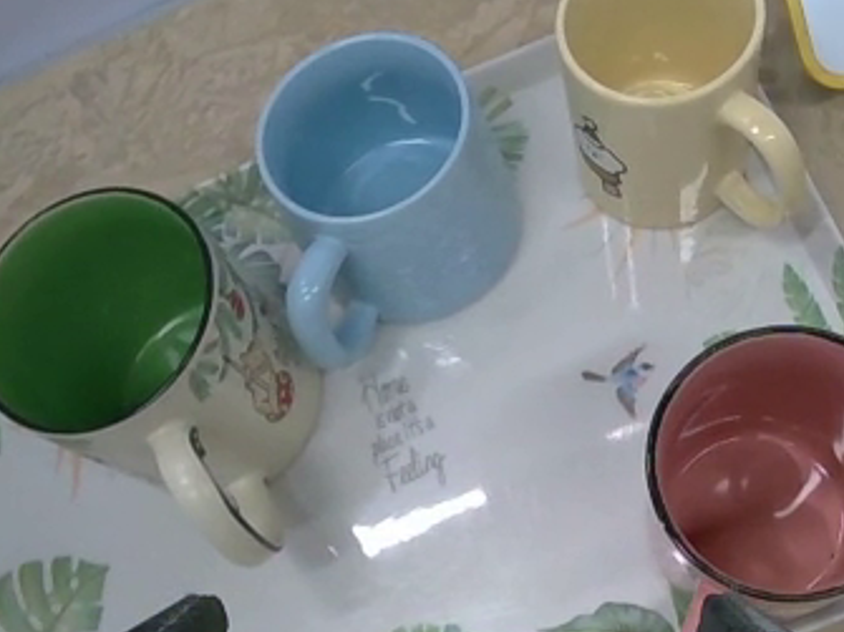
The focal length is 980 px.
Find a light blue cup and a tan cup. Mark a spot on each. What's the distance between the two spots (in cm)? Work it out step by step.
Light blue cup: pixel (386, 172), depth: about 48.0 cm
Tan cup: pixel (661, 16), depth: about 41.7 cm
Gap in the image plane: about 13.5 cm
Depth gap = 48.0 - 41.7 = 6.3 cm
Distance = sqrt(gap in the image plane^2 + depth gap^2) = sqrt(13.5^2 + 6.3^2) = 14.9 cm
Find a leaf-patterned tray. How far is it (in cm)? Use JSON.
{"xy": [464, 595], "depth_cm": 42.4}
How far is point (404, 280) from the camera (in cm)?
42.4
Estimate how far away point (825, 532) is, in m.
0.40
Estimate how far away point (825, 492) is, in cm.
40.2
